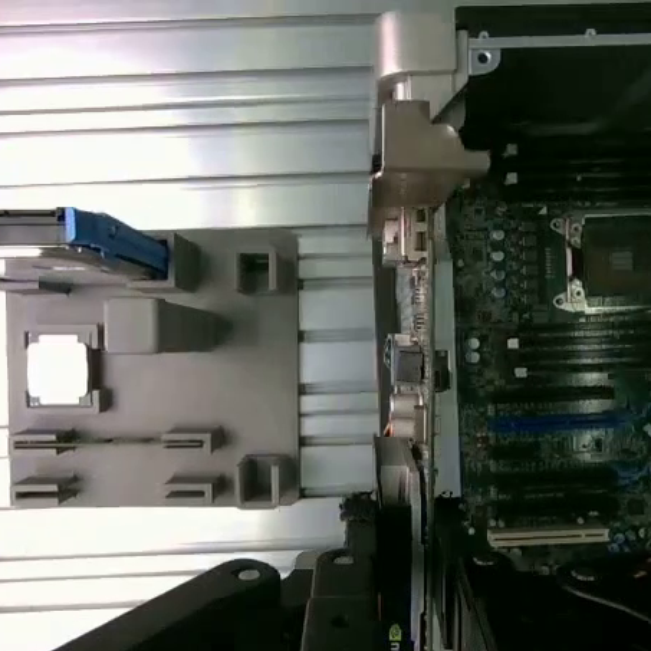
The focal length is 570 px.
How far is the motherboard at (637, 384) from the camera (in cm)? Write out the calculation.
True size: about 27.0 cm
Opposite edges: (627, 184), (646, 551)
Size in pixels = sqrt((646 - 627)^2 + (551 - 184)^2) = 367 px
Depth = focal length * true size / size in pixels = 570 * 27.0 / 367 = 41.9 cm
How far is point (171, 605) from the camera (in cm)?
8.9
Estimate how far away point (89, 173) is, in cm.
42.5
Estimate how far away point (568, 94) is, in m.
0.342
